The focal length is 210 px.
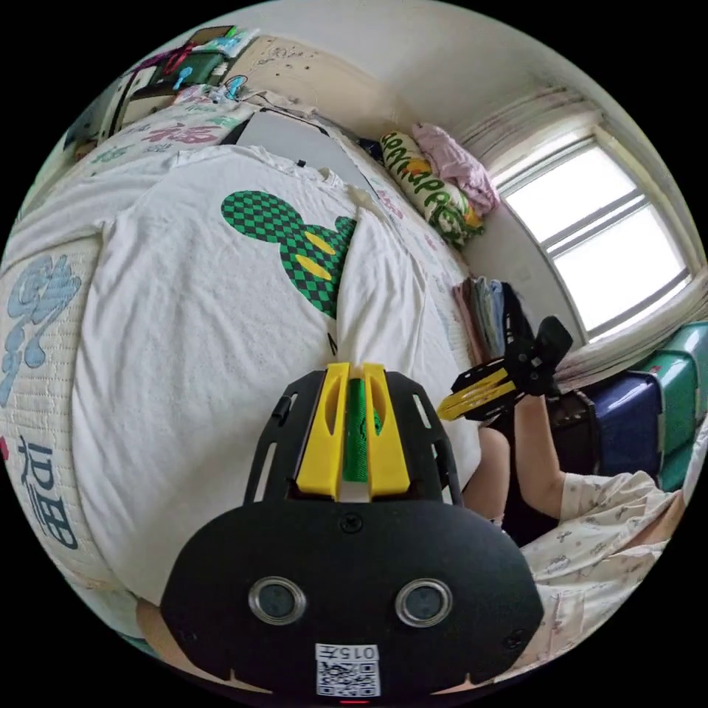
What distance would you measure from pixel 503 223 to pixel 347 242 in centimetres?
196.0

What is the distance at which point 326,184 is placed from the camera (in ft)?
1.52

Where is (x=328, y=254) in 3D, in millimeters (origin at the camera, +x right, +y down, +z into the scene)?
(-48, -185, 335)

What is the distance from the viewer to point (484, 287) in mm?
816

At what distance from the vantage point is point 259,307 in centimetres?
22.6

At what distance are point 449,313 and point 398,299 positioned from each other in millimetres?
386

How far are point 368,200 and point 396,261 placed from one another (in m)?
0.27

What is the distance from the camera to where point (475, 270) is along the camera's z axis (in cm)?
169.1

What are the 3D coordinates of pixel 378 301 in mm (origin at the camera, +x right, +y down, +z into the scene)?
(39, -102, 347)

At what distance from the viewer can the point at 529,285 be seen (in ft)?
4.30

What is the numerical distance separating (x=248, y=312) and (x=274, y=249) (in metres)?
0.12

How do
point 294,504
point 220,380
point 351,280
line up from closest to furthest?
point 294,504 < point 220,380 < point 351,280

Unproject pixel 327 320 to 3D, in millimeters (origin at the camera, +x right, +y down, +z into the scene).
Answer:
(-38, -55, 277)

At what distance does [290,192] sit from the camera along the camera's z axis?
35.5 centimetres

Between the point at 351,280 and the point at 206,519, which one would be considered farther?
the point at 351,280

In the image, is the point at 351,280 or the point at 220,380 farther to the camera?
the point at 351,280

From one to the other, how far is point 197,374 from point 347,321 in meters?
0.20

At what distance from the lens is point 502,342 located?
2.374ft

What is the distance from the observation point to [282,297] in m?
0.25

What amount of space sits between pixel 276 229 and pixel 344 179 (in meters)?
0.54

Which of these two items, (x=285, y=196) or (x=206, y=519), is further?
(x=285, y=196)

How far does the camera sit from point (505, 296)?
0.77m

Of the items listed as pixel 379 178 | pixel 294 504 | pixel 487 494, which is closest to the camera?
pixel 294 504
